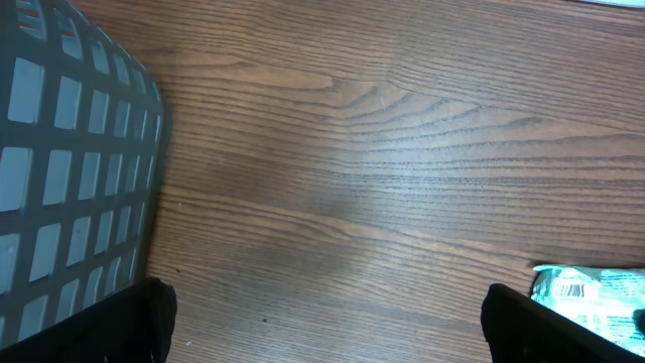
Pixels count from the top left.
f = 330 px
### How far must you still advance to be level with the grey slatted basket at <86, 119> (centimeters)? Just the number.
9.2

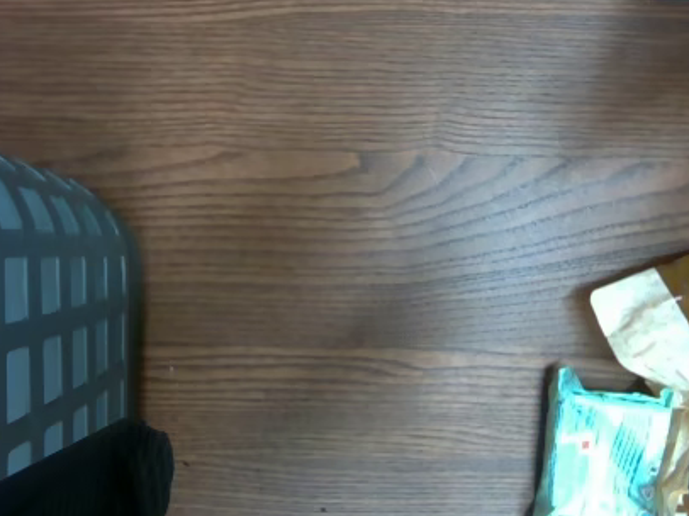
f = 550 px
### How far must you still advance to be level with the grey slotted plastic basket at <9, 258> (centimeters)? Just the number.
10.4

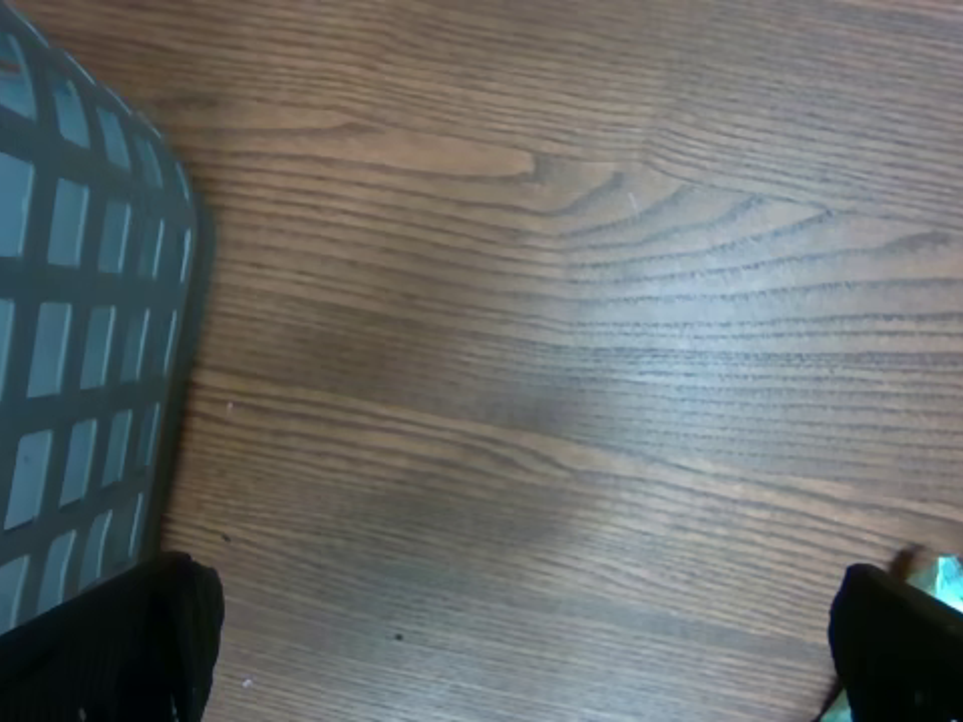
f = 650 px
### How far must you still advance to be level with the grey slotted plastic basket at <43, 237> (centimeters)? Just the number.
9.2

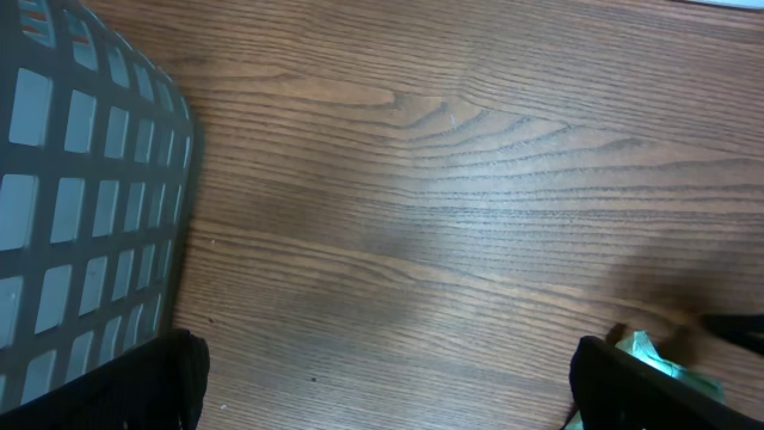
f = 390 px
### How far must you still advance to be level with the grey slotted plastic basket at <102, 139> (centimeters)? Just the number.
9.2

